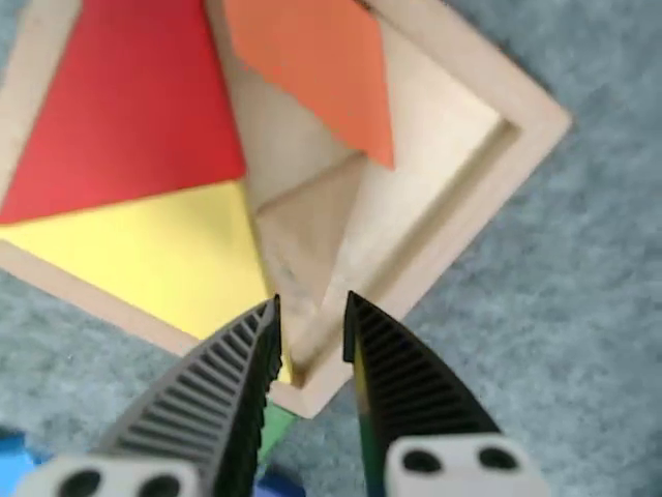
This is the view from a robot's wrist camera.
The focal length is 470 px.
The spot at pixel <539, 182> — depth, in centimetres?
The spot at pixel <539, 182> sits about 11.9 centimetres away.
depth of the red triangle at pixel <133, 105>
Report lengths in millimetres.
Approximately 102 millimetres.
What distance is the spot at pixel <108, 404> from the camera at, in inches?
About 6.3 inches.
